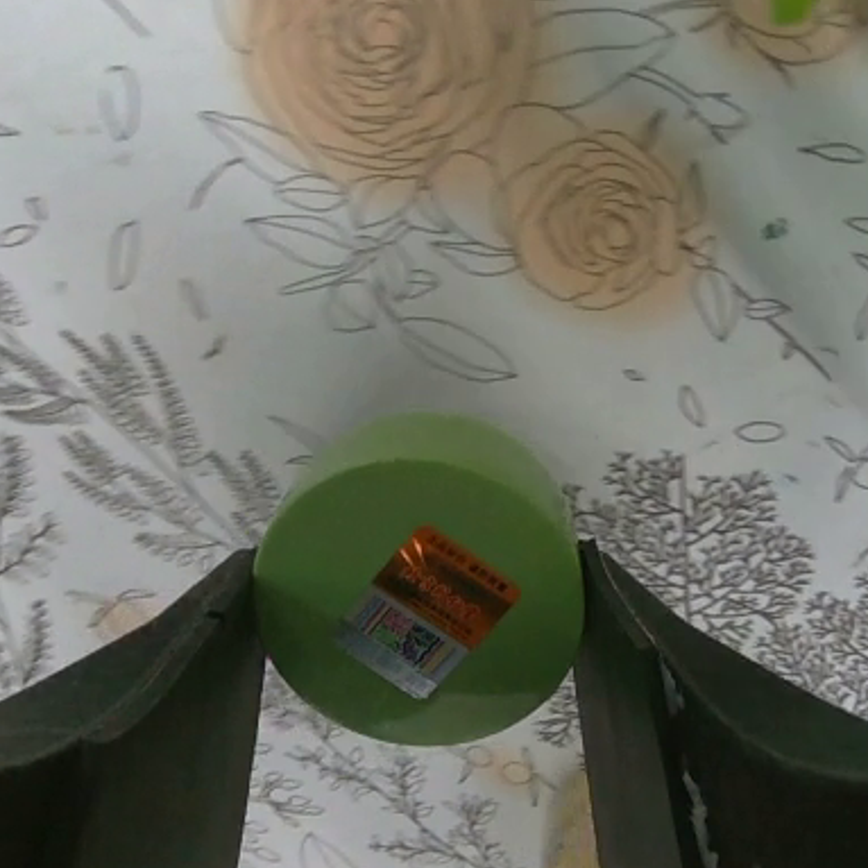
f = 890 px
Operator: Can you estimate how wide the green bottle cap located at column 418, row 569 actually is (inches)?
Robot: 1.9 in
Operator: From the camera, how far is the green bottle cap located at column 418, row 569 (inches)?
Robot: 5.1 in
